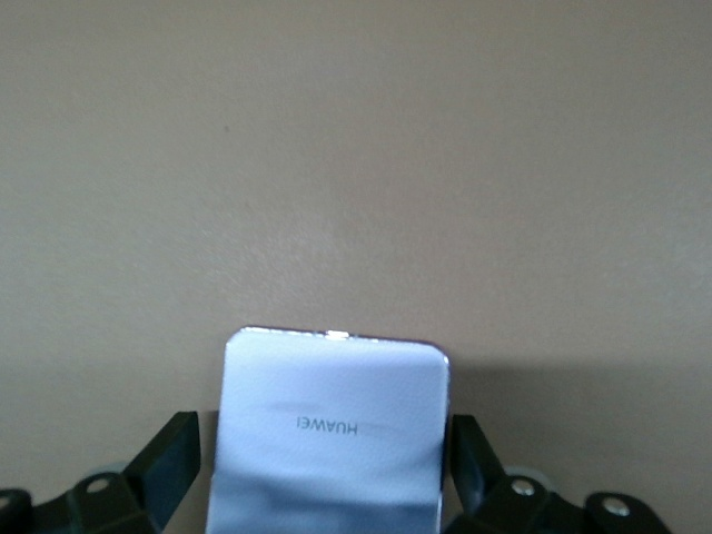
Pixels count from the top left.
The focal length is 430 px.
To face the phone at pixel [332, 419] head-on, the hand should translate 0.1 inches right and 0.5 inches up.
